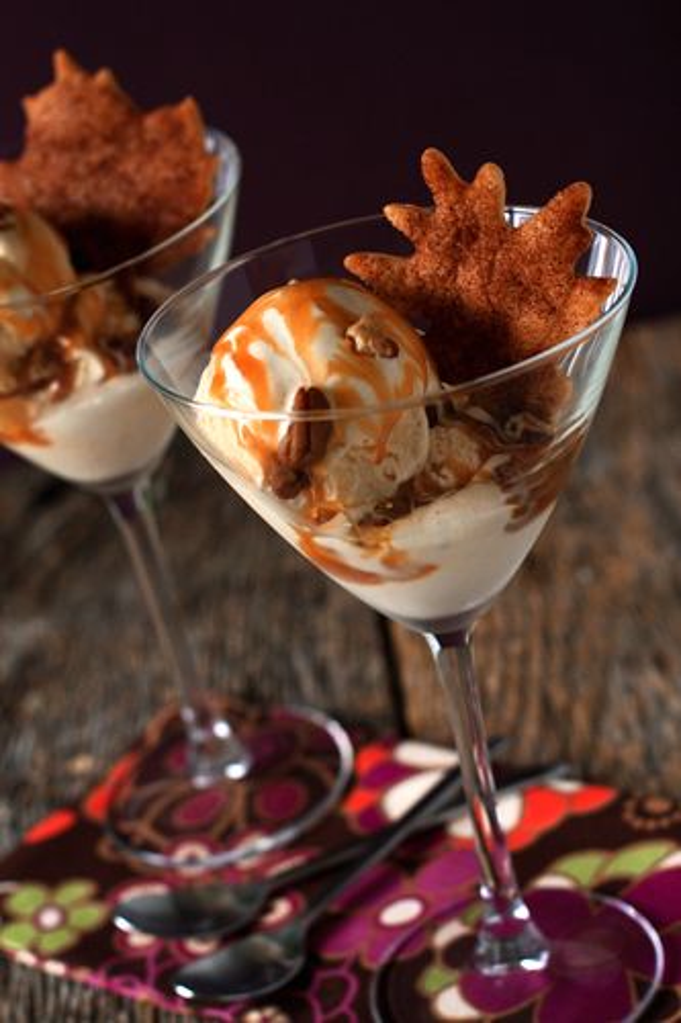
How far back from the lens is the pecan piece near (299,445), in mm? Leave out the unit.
467
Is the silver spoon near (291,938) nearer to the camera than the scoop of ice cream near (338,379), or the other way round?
scoop of ice cream
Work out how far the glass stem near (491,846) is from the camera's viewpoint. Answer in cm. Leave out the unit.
54.9
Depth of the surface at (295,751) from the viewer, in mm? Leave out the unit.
684
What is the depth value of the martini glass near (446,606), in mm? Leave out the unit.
519
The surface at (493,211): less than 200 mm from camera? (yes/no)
no
